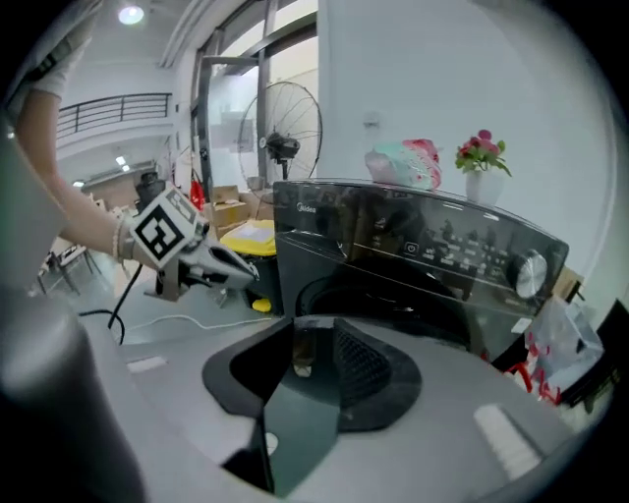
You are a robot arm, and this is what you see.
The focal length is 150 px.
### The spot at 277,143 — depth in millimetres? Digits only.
783

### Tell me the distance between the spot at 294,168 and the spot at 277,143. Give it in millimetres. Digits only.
332

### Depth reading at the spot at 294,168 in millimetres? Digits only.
1108

